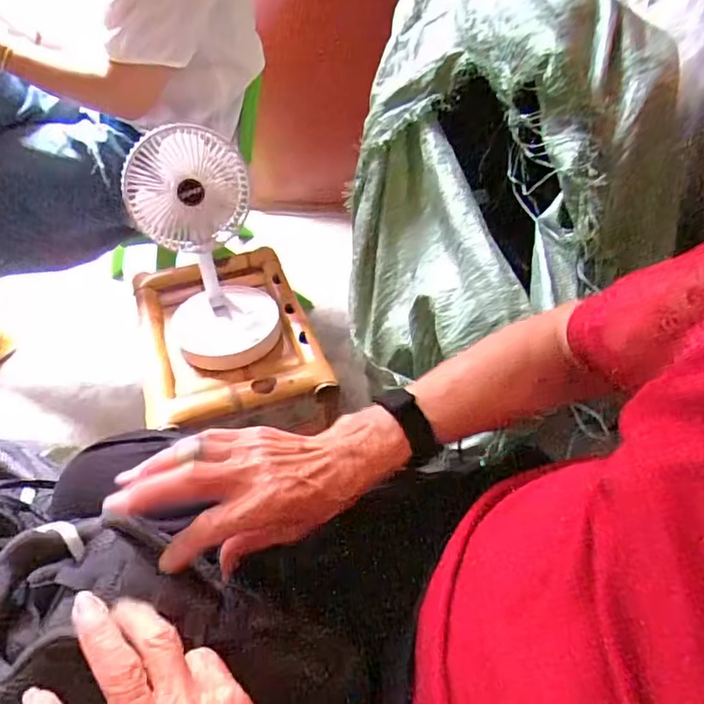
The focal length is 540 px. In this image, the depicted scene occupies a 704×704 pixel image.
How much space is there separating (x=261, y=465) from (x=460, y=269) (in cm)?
45.4

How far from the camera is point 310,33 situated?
1.069 meters

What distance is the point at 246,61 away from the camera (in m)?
1.088

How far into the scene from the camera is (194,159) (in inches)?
28.81

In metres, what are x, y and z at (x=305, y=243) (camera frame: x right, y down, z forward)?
(-0.143, -0.334, 1.655)

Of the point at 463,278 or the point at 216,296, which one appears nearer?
the point at 463,278

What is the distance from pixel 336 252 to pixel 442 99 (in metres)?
0.933

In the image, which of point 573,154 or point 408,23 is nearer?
point 573,154

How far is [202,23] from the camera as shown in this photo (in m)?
0.931

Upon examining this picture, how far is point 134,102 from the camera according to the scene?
2.948 ft

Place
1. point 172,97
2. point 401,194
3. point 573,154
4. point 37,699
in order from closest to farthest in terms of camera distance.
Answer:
point 37,699 → point 573,154 → point 401,194 → point 172,97

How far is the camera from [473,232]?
699 mm

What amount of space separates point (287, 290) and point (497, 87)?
45.5cm

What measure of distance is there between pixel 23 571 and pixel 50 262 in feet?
2.807

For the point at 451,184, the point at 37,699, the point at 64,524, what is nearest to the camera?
the point at 37,699

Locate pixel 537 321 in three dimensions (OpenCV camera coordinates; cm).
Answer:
(14.8, -2.4, 42.9)

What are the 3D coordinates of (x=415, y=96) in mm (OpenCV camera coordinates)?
(95, -383, 807)

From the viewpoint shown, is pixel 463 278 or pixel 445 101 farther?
pixel 445 101

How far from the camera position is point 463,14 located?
0.783 m

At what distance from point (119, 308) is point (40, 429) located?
37.6 cm

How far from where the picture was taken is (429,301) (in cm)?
73.9

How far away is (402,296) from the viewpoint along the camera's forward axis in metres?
0.824

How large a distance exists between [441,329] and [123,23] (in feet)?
2.374
